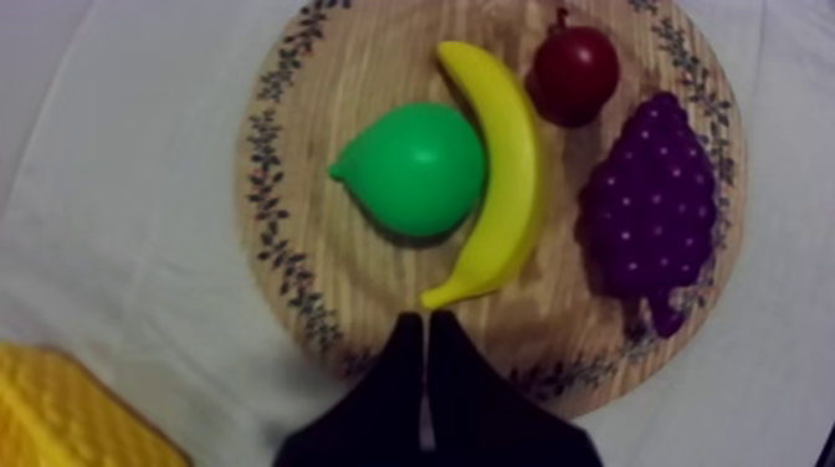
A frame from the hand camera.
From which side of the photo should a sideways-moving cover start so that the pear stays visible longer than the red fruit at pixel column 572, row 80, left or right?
right

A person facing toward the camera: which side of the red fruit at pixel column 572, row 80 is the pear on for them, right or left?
right

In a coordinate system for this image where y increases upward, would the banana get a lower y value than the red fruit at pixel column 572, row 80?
yes

